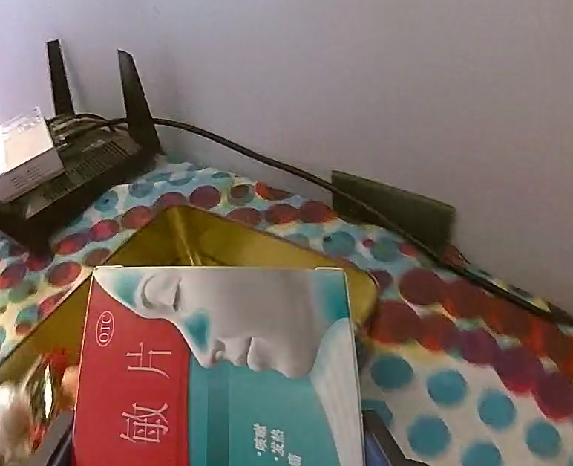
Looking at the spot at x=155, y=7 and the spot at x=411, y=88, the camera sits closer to the spot at x=411, y=88.
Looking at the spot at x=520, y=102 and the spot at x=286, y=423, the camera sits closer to the spot at x=286, y=423.
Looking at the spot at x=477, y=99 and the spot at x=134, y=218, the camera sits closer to the spot at x=477, y=99.
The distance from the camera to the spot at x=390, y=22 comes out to two hundred fifty-nine millimetres.
